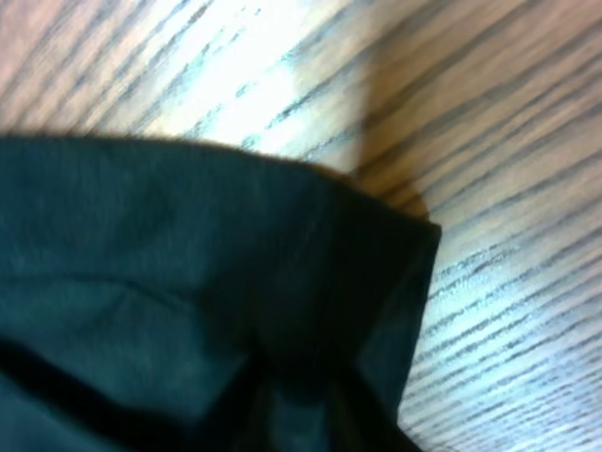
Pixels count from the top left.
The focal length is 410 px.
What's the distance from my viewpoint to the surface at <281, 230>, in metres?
0.094 metres

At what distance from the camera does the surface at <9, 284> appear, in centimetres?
10.4 centimetres

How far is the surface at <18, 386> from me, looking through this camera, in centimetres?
11.7 centimetres

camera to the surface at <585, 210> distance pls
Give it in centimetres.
8.7 centimetres

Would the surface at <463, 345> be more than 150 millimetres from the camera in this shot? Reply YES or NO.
NO

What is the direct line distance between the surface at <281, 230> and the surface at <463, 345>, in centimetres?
5.4 centimetres

